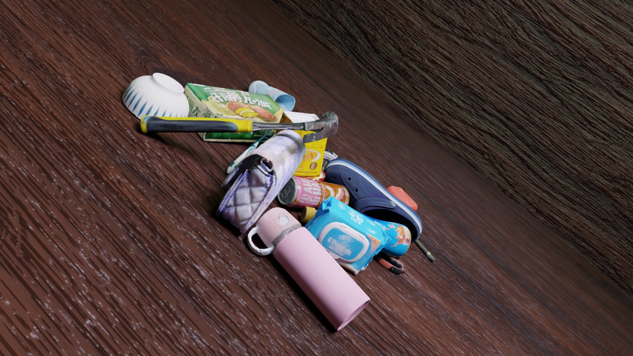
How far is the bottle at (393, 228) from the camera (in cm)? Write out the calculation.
Opposite edges: (303, 209), (410, 245)
Physical span parallel to the image plane ≈ 21.5 cm
Apparent span = √((410 − 303)² + (245 − 209)²) = 113 px
Focal length ≈ 450 px
Distance = focal length × physical span / apparent span = 450 × 21.5 / 113 = 85.6 cm
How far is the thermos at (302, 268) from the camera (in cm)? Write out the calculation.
Opposite edges: (257, 220), (358, 313)
Physical span parallel to the image plane ≈ 20.2 cm
Apparent span = √((358 − 257)² + (313 − 220)²) = 137 px
Distance = focal length × physical span / apparent span = 450 × 20.2 / 137 = 66.4 cm
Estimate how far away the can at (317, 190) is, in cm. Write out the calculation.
Opposite edges: (279, 192), (349, 199)
Physical span parallel to the image plane ≈ 13.7 cm
Apparent span = √((349 − 279)² + (199 − 192)²) = 70 px
Distance = focal length × physical span / apparent span = 450 × 13.7 / 70 = 88.1 cm
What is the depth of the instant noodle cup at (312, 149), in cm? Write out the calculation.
Opposite edges: (299, 112), (315, 178)
Physical span parallel to the image plane ≈ 13.6 cm
Apparent span = √((315 − 299)² + (178 − 112)²) = 68 px
Distance = focal length × physical span / apparent span = 450 × 13.6 / 68 = 90.0 cm
